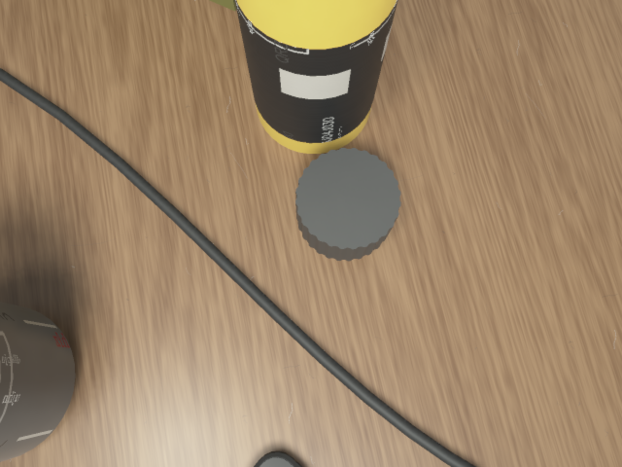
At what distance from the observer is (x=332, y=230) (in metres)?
0.267

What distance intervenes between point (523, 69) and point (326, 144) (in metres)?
0.121

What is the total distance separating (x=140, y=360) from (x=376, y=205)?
13.7 centimetres

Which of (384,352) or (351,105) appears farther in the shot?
(384,352)

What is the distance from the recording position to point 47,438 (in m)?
0.273

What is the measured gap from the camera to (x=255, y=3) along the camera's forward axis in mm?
194

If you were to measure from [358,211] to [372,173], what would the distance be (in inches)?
0.79

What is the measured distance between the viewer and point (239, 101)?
0.314 meters

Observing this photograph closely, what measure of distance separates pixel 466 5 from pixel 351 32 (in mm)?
159

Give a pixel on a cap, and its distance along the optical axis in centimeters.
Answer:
[347,203], 27.0 centimeters

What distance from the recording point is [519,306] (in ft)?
0.948

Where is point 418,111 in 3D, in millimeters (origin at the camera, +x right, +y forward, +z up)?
(58, 313, 66)

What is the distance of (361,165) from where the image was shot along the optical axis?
274mm

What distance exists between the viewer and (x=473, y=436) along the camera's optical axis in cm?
27.5

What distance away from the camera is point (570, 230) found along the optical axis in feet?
0.979

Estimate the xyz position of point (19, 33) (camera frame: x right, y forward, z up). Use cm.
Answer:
(-16.2, 32.2, 11.1)

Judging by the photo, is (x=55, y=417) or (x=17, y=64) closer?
(x=55, y=417)

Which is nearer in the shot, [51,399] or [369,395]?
[51,399]
